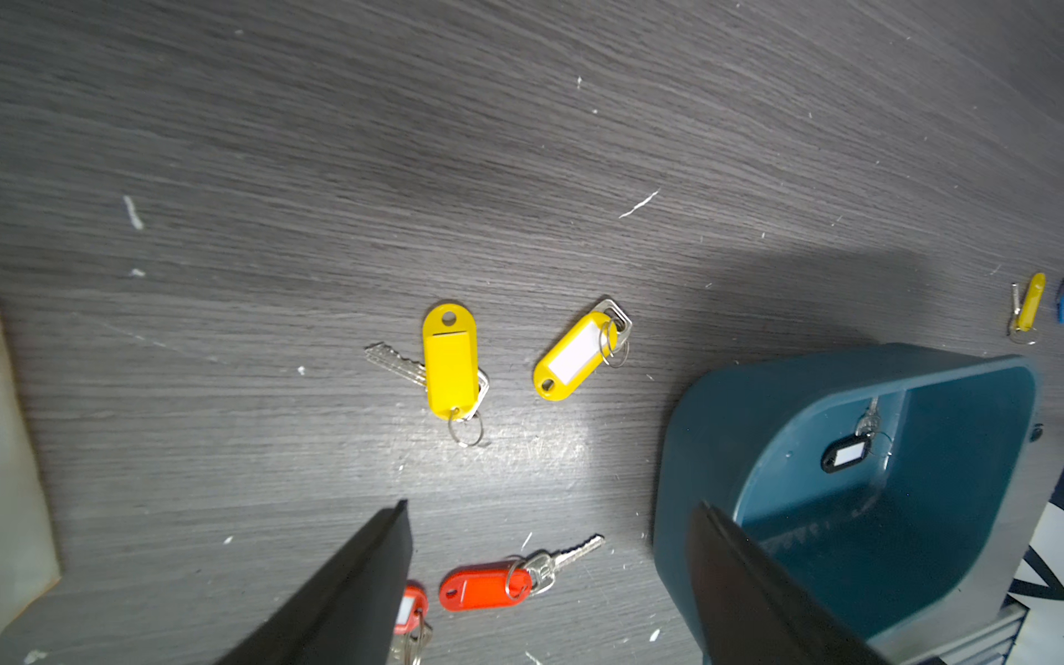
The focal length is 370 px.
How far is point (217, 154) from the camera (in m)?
0.12
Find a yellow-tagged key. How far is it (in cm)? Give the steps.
Location: (600, 333)
Opposite edges: (541, 396), (623, 312)
Size in the image = sqrt((623 - 541)**2 + (396 - 312)**2) = 117 px
Real size ~ 5.6 cm
Depth = focal length * real size / size in the image = 370 * 5.6 / 117 = 17.7 cm
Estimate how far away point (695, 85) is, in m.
0.17
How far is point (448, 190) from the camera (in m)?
0.15
